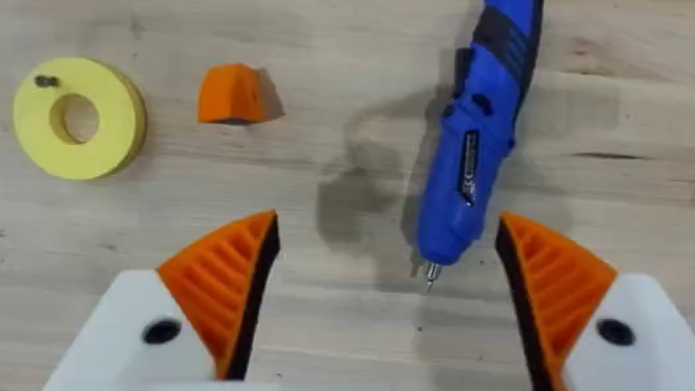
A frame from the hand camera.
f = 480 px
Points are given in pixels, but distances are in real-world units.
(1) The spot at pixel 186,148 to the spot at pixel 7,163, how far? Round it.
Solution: 14 cm.
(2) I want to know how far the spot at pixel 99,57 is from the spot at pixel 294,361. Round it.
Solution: 28 cm.
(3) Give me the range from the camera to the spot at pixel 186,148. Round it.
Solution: 37 cm.
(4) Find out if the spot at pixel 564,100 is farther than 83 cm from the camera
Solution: No.
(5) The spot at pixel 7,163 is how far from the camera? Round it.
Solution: 38 cm.
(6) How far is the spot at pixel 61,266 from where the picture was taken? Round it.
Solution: 39 cm.
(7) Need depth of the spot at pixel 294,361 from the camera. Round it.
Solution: 39 cm.
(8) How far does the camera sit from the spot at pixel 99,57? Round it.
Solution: 37 cm.
